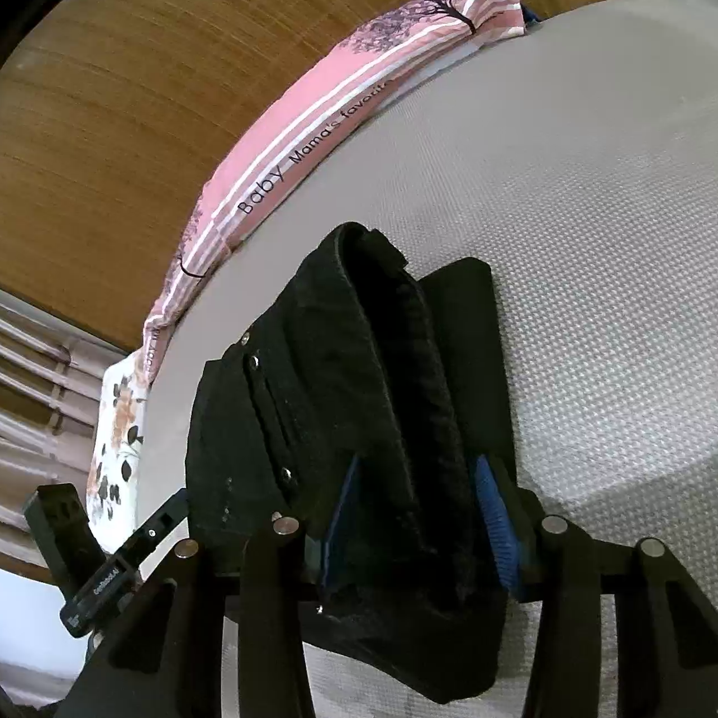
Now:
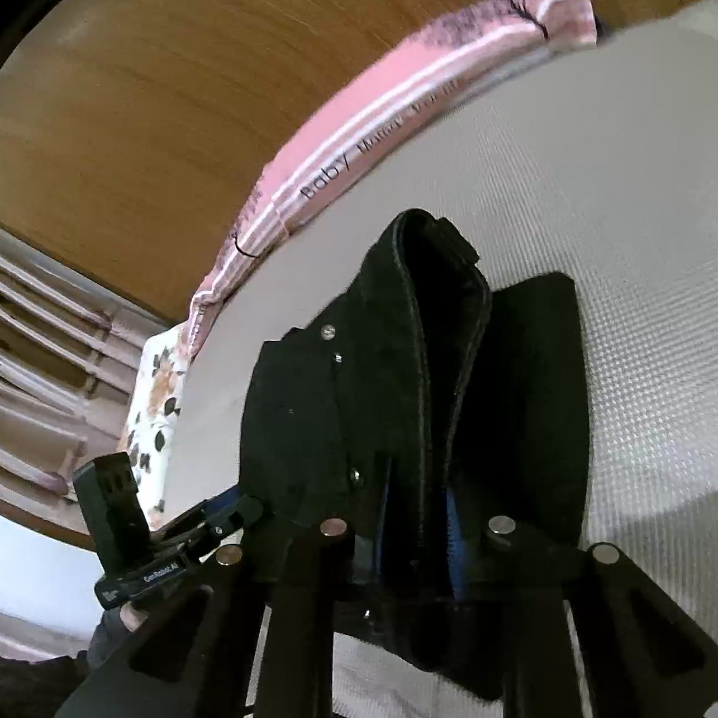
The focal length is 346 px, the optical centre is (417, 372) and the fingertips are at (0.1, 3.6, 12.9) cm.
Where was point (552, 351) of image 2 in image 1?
[469, 338]
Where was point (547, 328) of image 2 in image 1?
[462, 315]
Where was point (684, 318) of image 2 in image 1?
[608, 292]
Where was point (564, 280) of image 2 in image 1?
[478, 265]
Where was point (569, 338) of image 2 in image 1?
[490, 323]
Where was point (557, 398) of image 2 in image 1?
[478, 385]
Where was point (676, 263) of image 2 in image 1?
[596, 237]
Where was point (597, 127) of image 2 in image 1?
[518, 114]
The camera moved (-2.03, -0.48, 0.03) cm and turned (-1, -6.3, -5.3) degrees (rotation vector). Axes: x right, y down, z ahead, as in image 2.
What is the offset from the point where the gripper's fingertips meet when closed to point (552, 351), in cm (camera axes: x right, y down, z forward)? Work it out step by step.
In image 1: (469, 338)
Lens distortion: too large to triangulate
Depth ≈ 15.2 cm
Right of the camera ≈ 6.3 cm
Down from the camera ≈ -1.0 cm
From the fingertips = (right, down, depth) − fingertips = (6.3, -1.0, 15.2) − (0.1, 3.6, 12.9) = (6.2, -4.6, 2.3) cm
Between the fingers? no
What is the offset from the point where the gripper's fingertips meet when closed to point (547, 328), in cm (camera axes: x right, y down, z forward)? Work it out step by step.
In image 1: (462, 315)
Lens distortion: too large to triangulate
Depth ≈ 15.6 cm
Right of the camera ≈ 6.2 cm
Down from the camera ≈ -2.1 cm
From the fingertips = (right, down, depth) − fingertips = (6.2, -2.1, 15.6) − (0.1, 3.6, 12.9) = (6.1, -5.7, 2.7) cm
Between the fingers? no
